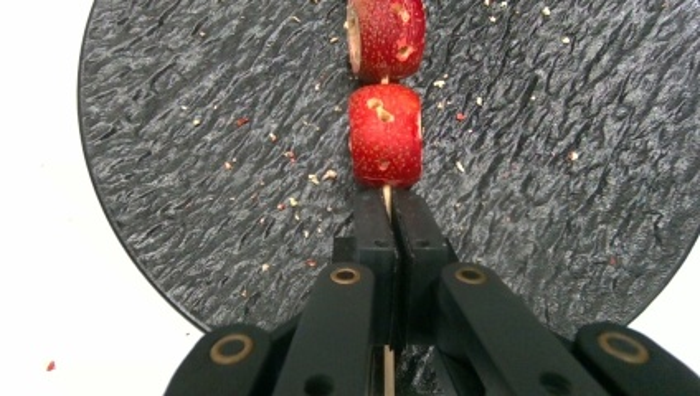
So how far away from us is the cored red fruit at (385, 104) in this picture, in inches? about 3.5 in
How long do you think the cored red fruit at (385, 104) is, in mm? about 25 mm
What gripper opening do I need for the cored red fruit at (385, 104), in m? about 0.017 m
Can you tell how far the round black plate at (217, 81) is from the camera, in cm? about 12.4 cm
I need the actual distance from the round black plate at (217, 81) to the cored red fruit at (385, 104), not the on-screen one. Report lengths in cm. about 6.8 cm
